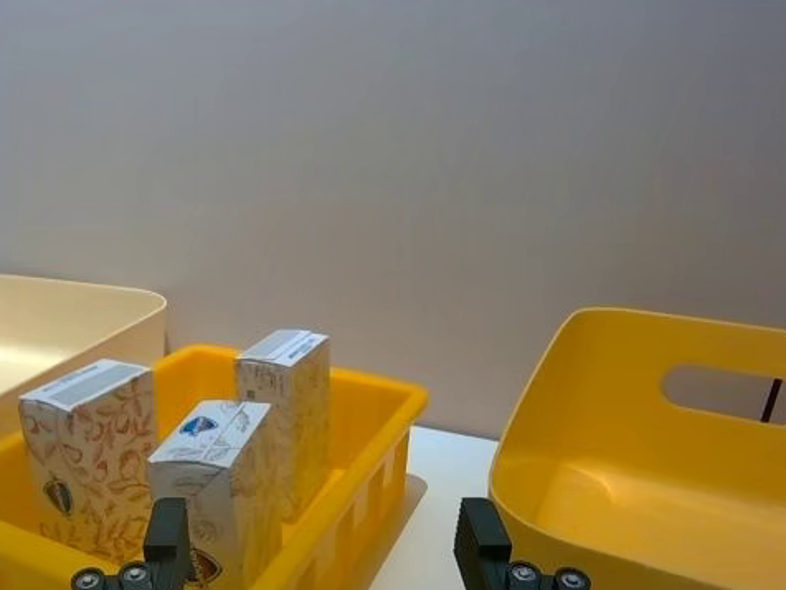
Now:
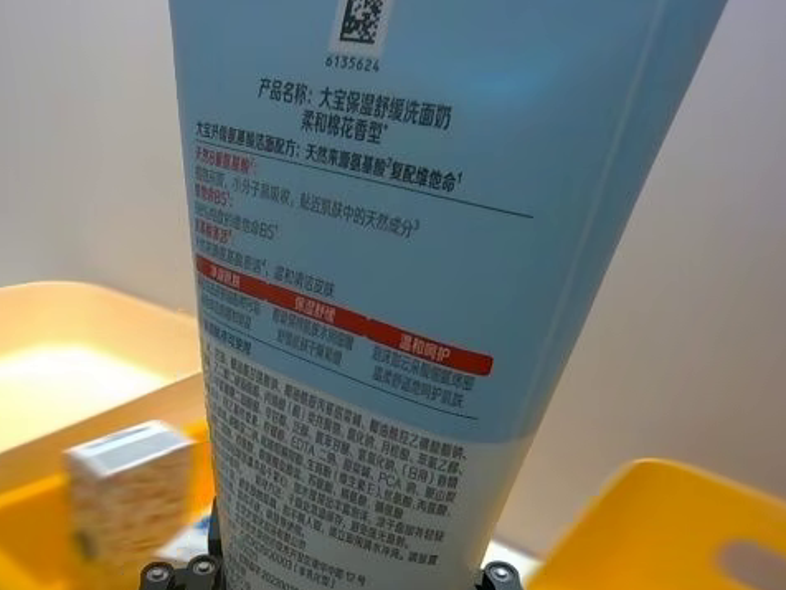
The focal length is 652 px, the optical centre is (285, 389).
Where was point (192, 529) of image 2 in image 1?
[177, 433]
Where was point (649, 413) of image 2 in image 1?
[577, 271]
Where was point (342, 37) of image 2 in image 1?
out of view
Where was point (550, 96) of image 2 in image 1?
out of view
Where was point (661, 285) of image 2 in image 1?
[565, 143]
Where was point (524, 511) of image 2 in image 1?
[478, 397]
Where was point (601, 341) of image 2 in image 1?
[520, 211]
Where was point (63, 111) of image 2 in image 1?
out of view
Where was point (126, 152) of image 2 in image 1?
[3, 124]
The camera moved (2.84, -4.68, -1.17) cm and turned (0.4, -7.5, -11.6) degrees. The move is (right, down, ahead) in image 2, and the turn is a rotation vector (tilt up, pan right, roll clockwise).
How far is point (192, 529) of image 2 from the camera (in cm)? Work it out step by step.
Same point in image 1: (177, 433)
Lens distortion: small
With the camera's turn undone = (177, 433) rotated by (-0.4, 7.5, 11.6) degrees = (256, 423)
Disparity in y = 423 - 529 = -106 px
Pixels from centre = 423 - 389 = 34 px
Depth = (focal length · move down - pixels from centre · move ahead) / disparity = (652 · (-4.68) - 34 · (-1.17)) / (-106) = (-3051.36 - (-39.78)) / (-106) = -3011.58 / (-106) = 28.4 cm
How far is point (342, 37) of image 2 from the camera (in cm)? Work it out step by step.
Same point in image 1: out of view, so can't triangulate
Depth ≈ 7.7 cm
